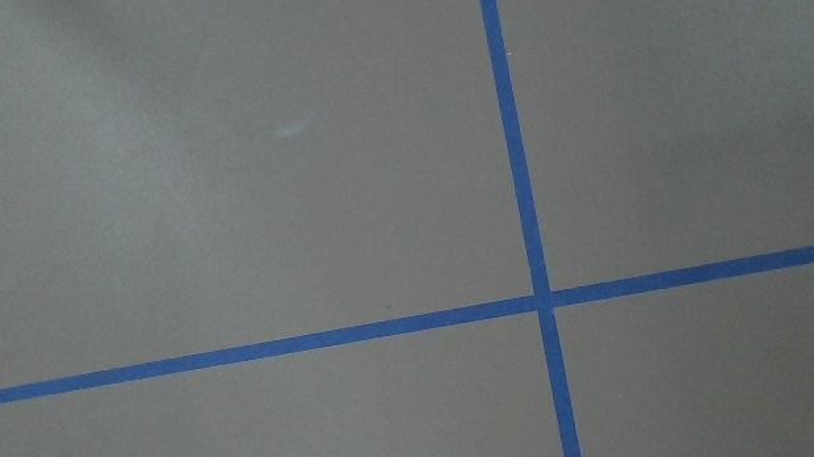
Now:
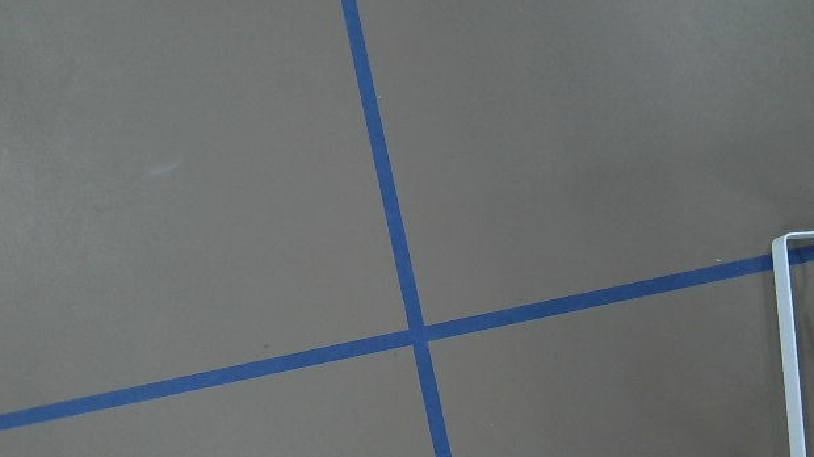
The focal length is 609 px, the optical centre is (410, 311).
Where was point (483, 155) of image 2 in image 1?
[619, 113]
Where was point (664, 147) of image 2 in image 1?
out of view
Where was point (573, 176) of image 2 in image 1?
[718, 135]
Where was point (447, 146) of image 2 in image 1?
[580, 104]
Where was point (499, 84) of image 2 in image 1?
[639, 38]
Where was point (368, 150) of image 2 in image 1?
[496, 109]
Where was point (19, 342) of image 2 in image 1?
[154, 296]
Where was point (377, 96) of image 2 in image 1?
[507, 53]
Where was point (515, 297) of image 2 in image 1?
[649, 264]
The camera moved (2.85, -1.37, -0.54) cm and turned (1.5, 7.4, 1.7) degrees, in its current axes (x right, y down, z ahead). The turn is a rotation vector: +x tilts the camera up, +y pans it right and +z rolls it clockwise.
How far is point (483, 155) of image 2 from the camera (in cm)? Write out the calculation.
In image 1: (619, 113)
Lens distortion: small
With the camera's turn undone = (619, 113) rotated by (-1.5, -7.4, -1.7) degrees = (528, 132)
Parallax in x = 528 − 483 = 45 px
Pixels from centre = 528 − 410 = 118 px
Depth = (focal length × move right − pixels from centre × move ahead) / parallax = (609 × 2.85 − 118 × (-0.54)) / 45 = (1735.65 − (-63.72)) / 45 = 1799.37 / 45 = 40.0 cm
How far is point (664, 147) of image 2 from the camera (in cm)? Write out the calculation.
In image 1: out of view, so can't triangulate
Estimated depth ≈ 40.2 cm
